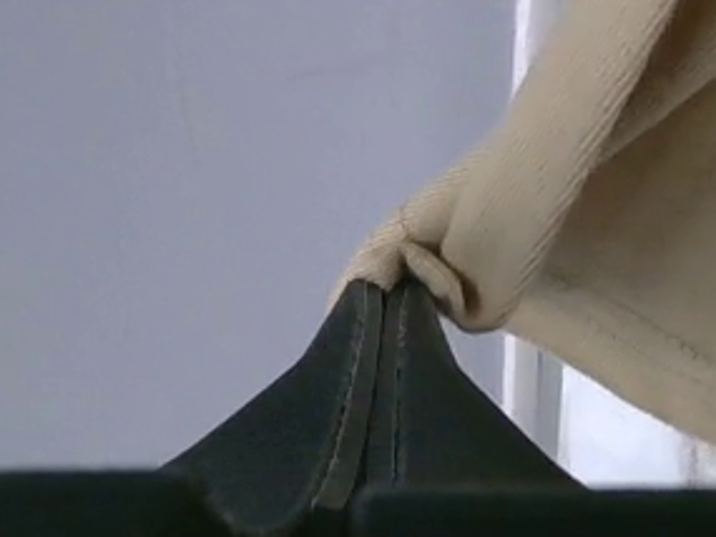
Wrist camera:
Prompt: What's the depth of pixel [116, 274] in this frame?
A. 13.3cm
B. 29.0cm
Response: B

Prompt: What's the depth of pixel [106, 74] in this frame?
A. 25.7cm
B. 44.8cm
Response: A

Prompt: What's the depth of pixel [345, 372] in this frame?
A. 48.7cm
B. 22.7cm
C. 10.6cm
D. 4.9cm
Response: C

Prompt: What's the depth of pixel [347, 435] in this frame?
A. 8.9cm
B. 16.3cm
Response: A

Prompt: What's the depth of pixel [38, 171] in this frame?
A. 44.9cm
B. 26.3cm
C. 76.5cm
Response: B

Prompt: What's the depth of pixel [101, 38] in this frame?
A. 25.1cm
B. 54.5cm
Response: A

